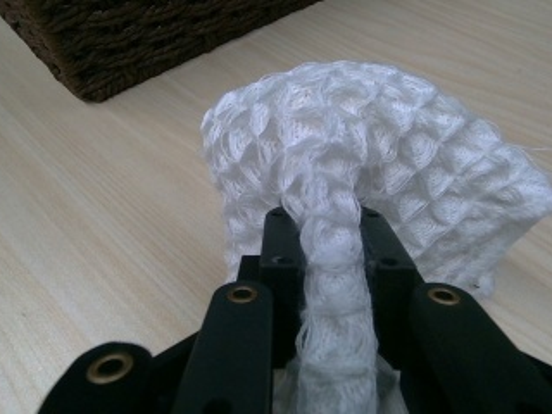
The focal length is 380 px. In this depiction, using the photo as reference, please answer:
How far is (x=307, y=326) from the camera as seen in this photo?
0.075 meters

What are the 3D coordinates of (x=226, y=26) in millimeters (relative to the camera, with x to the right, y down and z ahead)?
(-33, -120, 249)

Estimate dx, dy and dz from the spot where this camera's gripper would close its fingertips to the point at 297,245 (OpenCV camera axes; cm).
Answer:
(-0.6, 0.2, -2.8)

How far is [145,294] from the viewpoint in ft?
0.518

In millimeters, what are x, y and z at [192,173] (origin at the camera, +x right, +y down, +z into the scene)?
(-43, -17, 194)

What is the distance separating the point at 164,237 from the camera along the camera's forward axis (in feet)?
0.567

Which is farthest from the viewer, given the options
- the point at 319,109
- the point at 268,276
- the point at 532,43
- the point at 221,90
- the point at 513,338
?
the point at 532,43

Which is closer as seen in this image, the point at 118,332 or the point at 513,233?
the point at 513,233

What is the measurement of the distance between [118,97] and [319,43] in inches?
5.41

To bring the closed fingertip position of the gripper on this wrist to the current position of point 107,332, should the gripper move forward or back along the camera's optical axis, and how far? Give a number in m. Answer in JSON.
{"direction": "forward", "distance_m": 0.037}

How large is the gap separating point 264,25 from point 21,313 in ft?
0.756

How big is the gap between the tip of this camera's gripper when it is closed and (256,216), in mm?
20

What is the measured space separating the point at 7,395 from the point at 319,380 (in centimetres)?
12.9

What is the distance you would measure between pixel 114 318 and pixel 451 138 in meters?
0.140

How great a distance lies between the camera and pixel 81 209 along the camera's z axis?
181mm

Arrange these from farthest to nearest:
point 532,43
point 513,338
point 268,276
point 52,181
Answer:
1. point 532,43
2. point 52,181
3. point 513,338
4. point 268,276

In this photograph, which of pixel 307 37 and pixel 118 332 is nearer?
pixel 118 332

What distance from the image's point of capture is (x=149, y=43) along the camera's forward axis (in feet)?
0.720

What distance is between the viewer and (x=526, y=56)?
9.93 inches

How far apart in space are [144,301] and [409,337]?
12.0 cm

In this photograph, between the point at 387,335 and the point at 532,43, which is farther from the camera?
the point at 532,43

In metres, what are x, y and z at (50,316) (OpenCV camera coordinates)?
(-0.091, 0.044, 0.152)

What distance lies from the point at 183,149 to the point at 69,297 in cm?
9.0

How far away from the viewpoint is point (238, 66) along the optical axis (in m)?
0.242

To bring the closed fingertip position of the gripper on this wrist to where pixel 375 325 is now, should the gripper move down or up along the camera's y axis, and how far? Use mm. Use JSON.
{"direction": "down", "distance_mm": 18}

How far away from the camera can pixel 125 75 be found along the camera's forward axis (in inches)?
8.73

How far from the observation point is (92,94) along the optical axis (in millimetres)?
214
